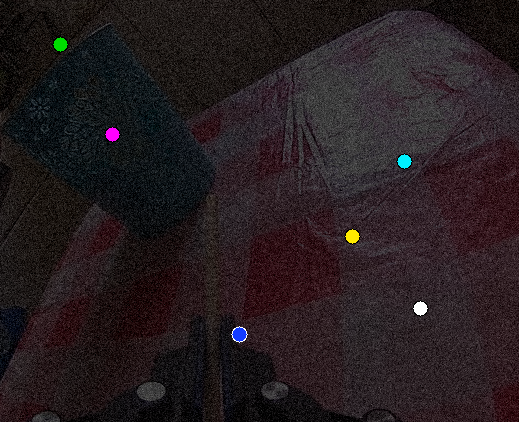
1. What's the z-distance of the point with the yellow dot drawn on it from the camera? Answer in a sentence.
From where the picture was taken, the point with the yellow dot drawn on it is about 162 millimeters away.
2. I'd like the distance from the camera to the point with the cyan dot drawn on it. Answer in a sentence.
In camera coordinates, the point with the cyan dot drawn on it has a depth of 174 millimeters.
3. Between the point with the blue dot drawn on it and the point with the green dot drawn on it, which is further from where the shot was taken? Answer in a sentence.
Of the point with the green dot drawn on it and the point with the blue dot drawn on it, the one sitting further away is the point with the green dot drawn on it.
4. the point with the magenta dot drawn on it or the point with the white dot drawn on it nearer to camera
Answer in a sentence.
Of the two, the point with the magenta dot drawn on it and the point with the white dot drawn on it, the one nearest the camera is the point with the white dot drawn on it.
